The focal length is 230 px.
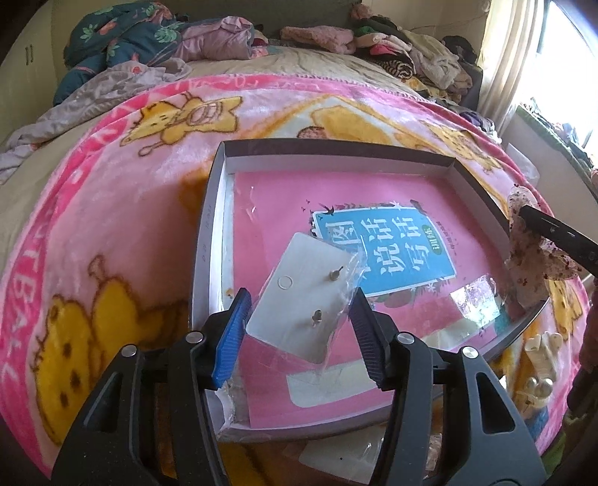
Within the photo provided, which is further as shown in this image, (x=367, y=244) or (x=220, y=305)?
(x=367, y=244)

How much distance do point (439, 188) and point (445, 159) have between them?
0.149 feet

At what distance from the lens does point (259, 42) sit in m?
1.04

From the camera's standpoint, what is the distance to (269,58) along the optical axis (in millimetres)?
779

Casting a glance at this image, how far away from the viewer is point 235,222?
0.603ft

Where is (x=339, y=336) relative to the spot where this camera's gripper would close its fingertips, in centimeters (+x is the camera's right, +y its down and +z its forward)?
(2.6, 2.7, 0.4)

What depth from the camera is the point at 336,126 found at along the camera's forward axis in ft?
1.04

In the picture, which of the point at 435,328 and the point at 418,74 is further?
the point at 418,74

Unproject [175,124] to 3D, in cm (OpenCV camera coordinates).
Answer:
(-19.0, -17.5, 28.6)

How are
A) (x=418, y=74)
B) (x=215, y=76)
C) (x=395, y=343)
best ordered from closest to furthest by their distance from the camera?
1. (x=395, y=343)
2. (x=215, y=76)
3. (x=418, y=74)

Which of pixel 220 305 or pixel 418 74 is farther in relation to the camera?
pixel 418 74

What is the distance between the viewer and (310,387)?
11.3 cm

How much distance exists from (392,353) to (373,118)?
42.1 cm

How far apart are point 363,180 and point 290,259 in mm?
160

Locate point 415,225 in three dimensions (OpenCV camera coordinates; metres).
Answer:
(0.112, -0.013, 0.201)

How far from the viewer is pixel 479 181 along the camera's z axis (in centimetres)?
30.1

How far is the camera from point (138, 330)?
11.9 cm

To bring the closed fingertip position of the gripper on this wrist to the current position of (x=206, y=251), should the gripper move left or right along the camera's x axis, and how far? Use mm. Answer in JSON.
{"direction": "left", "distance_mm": 55}

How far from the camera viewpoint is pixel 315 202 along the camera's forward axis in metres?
0.21

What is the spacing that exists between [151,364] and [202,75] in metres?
0.81

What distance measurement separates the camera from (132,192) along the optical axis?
0.624 feet

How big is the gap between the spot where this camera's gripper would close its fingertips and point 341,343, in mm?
41

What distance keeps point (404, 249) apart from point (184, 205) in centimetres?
19.7

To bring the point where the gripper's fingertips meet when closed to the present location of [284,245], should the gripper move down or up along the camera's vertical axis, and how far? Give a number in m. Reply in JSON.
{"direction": "up", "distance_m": 0.030}

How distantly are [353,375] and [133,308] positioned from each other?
6.01 inches

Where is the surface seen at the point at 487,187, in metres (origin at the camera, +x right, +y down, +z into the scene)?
(0.332, -0.091, 0.296)

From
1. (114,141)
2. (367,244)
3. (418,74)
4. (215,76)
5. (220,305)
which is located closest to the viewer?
(220,305)
